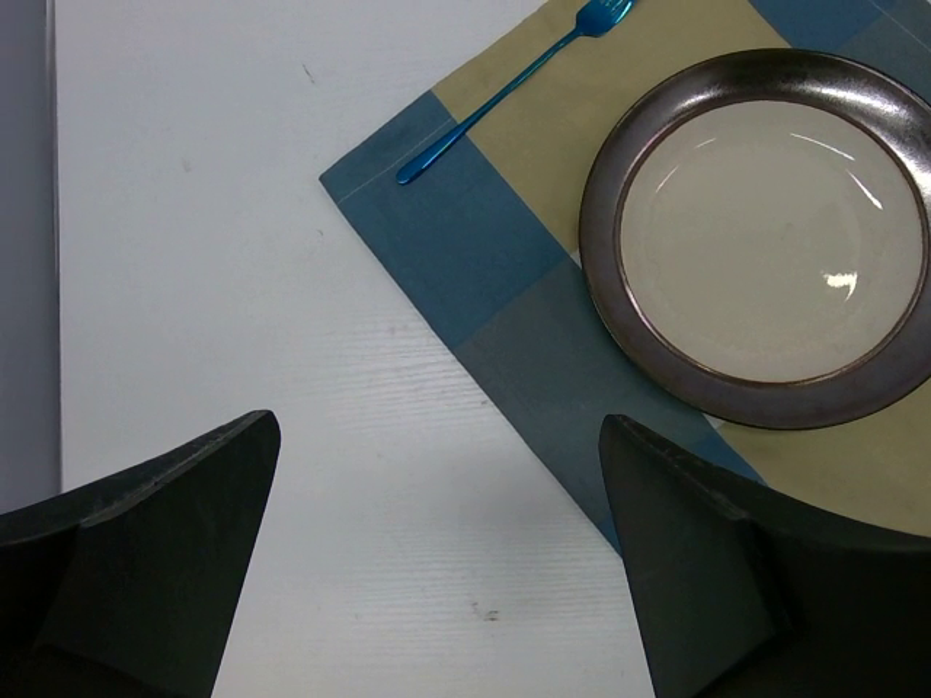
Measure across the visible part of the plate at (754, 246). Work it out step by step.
True size ≈ 22.0 cm
Edges: (754, 51), (754, 425)
Size in pixels = 425 - 51 = 374 px
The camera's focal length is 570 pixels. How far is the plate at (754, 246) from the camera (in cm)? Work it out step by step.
Distance from the camera = focal length * true size / size in pixels = 570 * 22.0 / 374 = 33.5 cm
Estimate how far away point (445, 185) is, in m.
0.371
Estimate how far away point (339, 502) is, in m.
0.361
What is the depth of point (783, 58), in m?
0.331
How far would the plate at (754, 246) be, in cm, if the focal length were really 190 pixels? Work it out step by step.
Distance from the camera = focal length * true size / size in pixels = 190 * 22.0 / 374 = 11.2 cm
